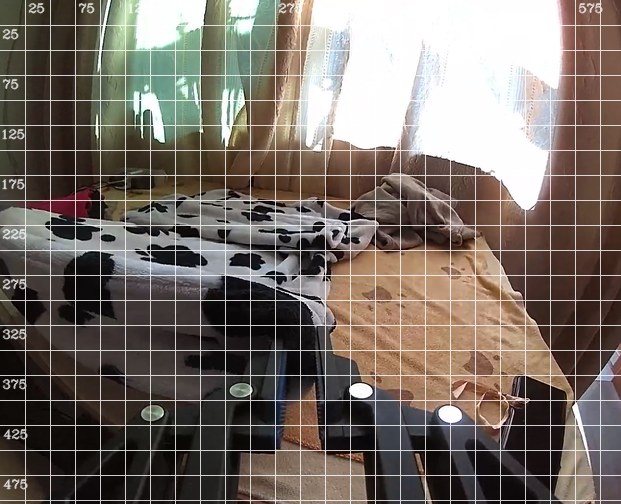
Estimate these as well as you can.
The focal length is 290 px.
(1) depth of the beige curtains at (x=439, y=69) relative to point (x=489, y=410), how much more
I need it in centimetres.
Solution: Approximately 32.2cm.
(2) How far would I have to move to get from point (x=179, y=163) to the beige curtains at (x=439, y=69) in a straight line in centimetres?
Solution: Approximately 81.0cm.
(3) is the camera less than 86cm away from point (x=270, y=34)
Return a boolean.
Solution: True
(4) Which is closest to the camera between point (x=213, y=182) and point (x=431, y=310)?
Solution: Point (x=431, y=310).
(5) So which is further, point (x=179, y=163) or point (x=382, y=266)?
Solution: Point (x=179, y=163).
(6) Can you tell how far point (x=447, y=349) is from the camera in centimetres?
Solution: Approximately 29.1cm.
